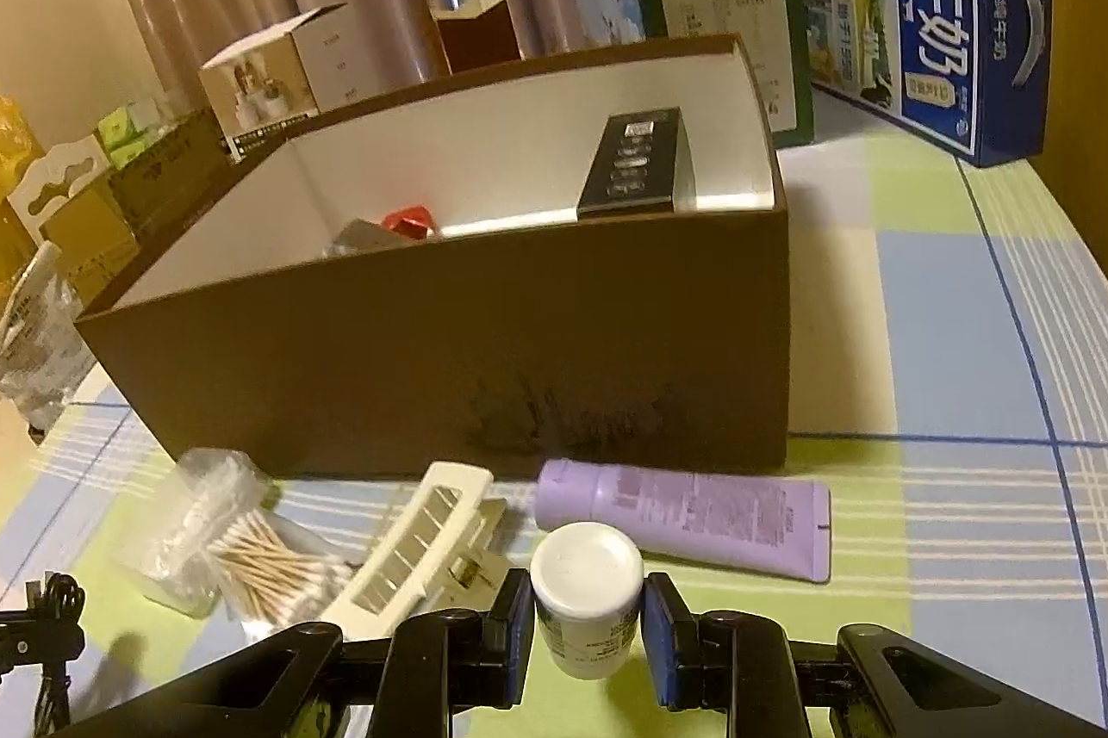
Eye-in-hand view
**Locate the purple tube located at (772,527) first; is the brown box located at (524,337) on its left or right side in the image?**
left

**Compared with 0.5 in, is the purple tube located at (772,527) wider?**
yes

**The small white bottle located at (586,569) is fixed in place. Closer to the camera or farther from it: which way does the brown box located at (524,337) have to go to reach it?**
closer

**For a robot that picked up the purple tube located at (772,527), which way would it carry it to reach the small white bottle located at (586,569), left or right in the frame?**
left

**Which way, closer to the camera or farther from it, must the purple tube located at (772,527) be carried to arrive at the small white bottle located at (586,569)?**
closer

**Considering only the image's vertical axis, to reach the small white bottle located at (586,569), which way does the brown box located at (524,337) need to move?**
down

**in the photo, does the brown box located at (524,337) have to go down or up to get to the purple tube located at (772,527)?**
down

